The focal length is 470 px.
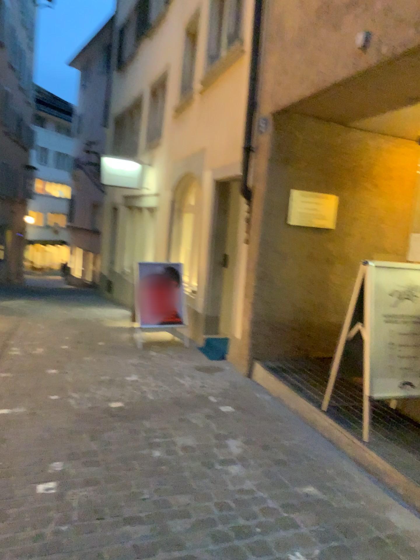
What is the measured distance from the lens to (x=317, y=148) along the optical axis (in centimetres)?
453

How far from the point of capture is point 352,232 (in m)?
4.84

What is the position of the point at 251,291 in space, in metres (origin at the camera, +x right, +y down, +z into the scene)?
(0.40, 0.16, 4.41)

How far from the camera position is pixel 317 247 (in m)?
4.69

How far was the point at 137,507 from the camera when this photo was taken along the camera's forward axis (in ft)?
7.54

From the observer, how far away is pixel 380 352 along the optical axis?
309 centimetres

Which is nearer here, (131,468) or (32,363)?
(131,468)

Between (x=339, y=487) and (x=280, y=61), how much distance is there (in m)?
3.56

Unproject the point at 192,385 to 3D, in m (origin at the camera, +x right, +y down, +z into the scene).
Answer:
(-0.15, 1.01, 4.25)

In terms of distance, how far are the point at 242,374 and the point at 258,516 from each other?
2375 mm

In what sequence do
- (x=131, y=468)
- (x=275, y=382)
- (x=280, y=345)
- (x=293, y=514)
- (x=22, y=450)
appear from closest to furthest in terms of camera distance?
(x=293, y=514) < (x=131, y=468) < (x=22, y=450) < (x=275, y=382) < (x=280, y=345)

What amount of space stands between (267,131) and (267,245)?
1060 mm

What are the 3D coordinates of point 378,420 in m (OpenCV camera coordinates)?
(1.17, 1.01, 3.23)

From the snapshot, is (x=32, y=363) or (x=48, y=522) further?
(x=32, y=363)

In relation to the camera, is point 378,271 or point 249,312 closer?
point 378,271

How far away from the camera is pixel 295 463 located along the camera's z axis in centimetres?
283

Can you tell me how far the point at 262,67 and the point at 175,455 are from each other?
11.9 feet

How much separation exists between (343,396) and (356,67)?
242cm

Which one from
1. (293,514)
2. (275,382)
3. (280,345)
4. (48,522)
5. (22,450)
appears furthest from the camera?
(280,345)

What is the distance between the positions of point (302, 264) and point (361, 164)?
1216mm

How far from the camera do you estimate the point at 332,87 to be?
344 centimetres

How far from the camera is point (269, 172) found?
4383 mm

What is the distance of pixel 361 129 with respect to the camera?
465 cm
